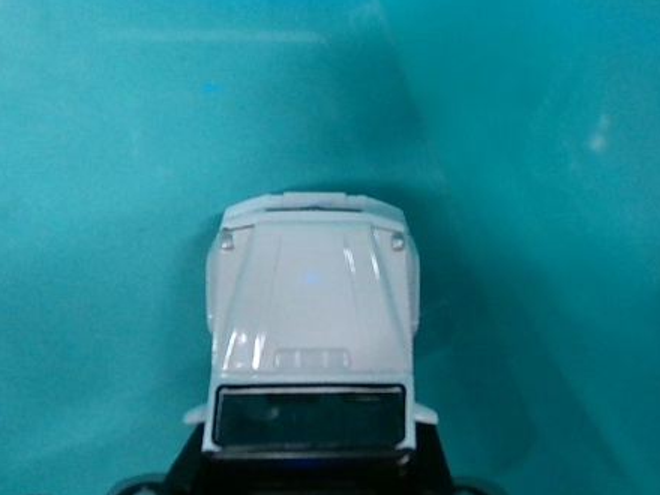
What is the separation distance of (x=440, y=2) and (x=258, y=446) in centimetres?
10.9

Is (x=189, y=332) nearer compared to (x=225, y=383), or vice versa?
(x=225, y=383)

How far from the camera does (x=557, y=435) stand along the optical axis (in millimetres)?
197

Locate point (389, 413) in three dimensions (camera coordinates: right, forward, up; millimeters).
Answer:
(13, 126, -36)

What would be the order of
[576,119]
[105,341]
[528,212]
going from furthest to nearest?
[105,341] > [528,212] > [576,119]

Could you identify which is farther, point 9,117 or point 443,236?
point 443,236

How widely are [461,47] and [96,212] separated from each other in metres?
0.108

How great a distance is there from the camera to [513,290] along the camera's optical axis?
0.571 feet

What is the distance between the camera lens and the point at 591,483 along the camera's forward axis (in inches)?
7.33

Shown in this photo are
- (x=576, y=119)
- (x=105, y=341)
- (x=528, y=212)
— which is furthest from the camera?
(x=105, y=341)

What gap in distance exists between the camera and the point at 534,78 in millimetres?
119

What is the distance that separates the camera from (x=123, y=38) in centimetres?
15.5

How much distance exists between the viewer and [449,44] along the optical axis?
0.463 feet

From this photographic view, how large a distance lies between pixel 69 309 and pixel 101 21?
8.1cm

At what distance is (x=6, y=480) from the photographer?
0.604 feet

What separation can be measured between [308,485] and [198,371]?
74 mm

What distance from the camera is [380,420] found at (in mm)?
125

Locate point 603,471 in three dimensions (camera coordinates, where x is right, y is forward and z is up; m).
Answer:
(0.084, 0.175, -0.069)

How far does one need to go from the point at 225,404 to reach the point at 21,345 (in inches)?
3.18

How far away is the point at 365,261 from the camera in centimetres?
14.0

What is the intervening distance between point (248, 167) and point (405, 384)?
3.08 inches

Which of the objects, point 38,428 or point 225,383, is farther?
point 38,428

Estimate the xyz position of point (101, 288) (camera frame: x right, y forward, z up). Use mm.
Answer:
(-66, 171, -12)
